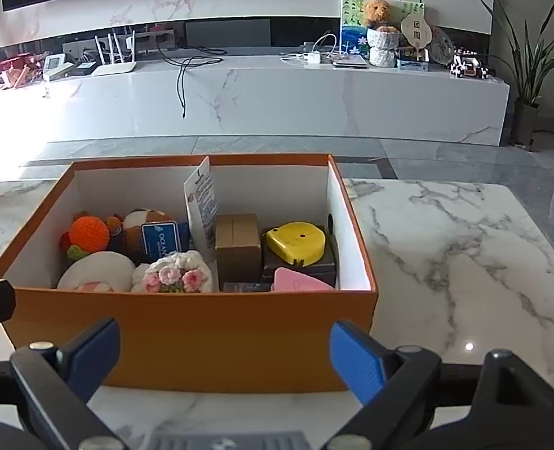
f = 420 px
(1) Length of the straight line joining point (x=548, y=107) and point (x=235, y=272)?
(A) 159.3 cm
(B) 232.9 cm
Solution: B
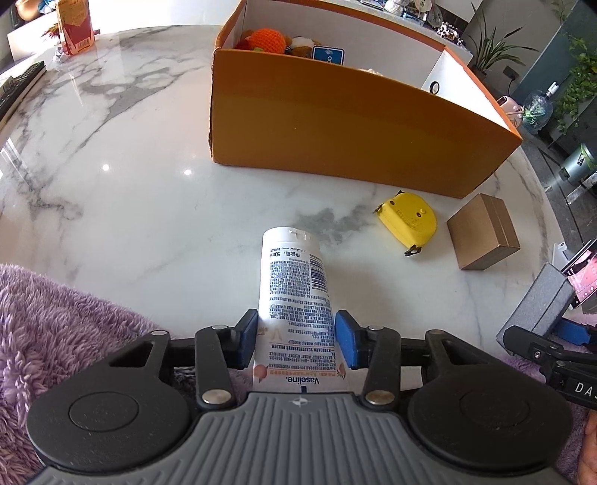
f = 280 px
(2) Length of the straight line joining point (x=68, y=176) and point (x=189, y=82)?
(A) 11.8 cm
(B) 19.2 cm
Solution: B
